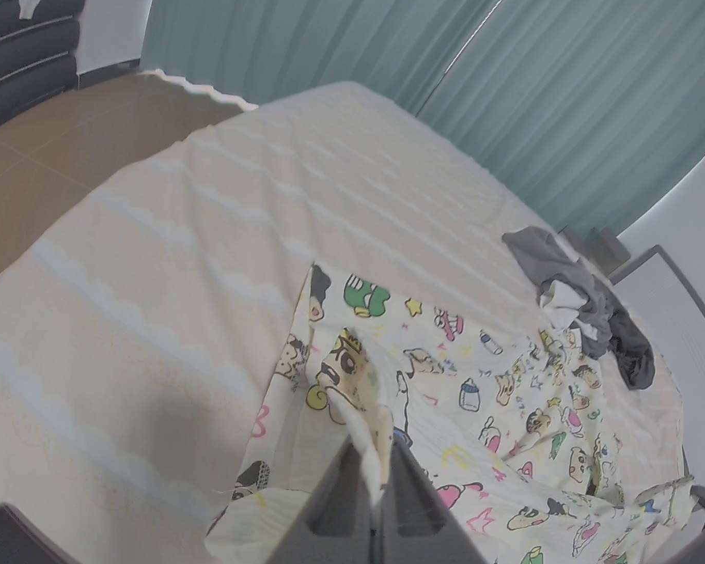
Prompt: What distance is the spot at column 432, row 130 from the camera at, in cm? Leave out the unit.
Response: 100.3

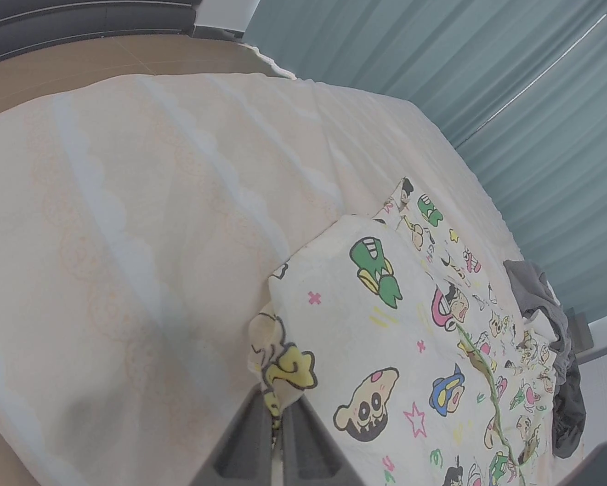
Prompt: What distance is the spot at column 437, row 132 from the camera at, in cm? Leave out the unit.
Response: 101.0

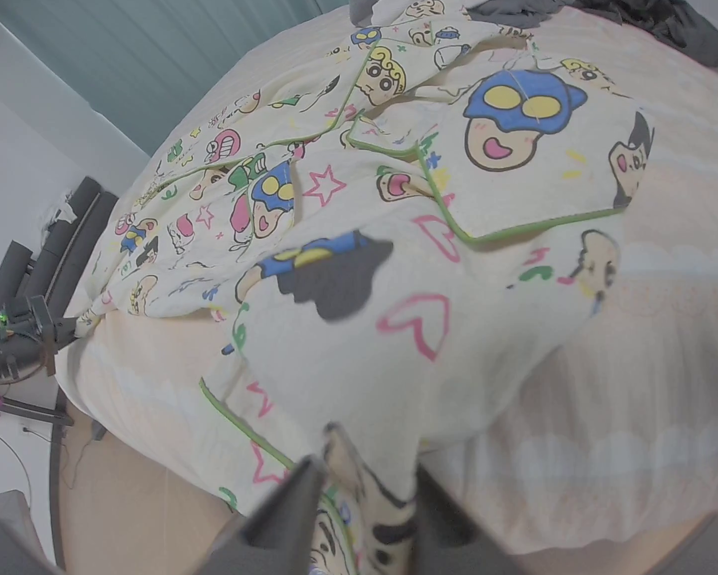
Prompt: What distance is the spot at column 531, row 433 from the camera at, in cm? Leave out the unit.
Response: 6.5

